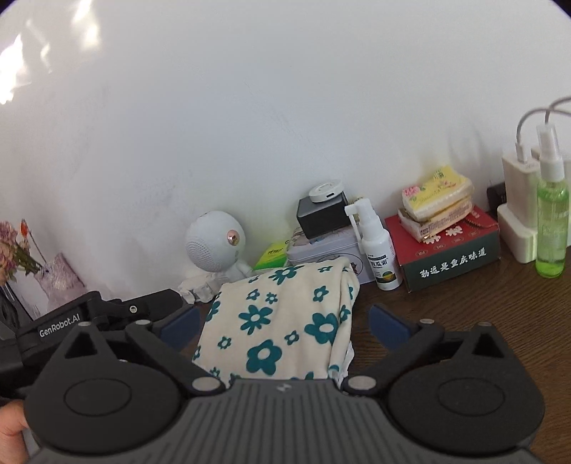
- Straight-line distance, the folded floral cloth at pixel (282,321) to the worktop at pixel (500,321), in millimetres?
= 177
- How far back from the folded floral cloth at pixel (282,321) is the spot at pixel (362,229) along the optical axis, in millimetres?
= 41
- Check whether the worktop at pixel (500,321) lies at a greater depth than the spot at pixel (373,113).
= No
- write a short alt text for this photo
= a black gripper in front of a folded floral cloth on a dark wooden table, with bottles and boxes along a white wall.
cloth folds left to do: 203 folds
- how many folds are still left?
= 203 folds
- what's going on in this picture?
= a dark gripper is reaching toward a table where a white cloth with a teal flower print sits in front of assorted boxes, bottles and a round white gadget.
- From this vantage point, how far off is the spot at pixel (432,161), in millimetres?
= 268
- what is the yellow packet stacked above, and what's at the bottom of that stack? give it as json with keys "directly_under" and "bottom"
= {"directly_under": "a brownish packet", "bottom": "a dark red box with gold print"}
